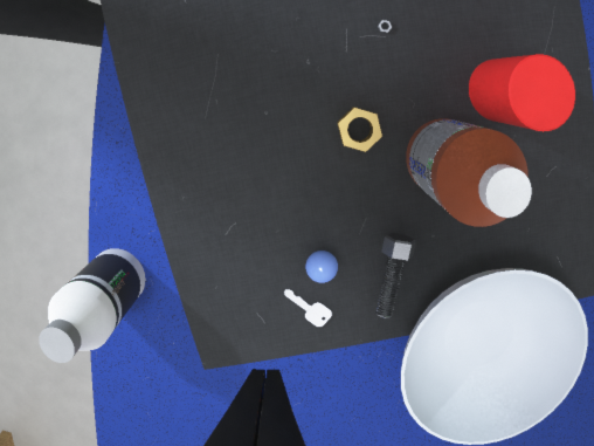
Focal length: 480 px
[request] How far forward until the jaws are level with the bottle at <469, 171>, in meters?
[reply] 0.146 m.
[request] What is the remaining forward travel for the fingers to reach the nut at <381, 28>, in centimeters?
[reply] 26.3 cm.
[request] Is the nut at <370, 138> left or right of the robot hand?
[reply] Right.
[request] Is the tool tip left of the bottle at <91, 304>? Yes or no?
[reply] No.
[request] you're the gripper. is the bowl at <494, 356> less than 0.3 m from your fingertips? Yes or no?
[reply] No.
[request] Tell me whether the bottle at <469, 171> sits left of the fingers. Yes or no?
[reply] No.
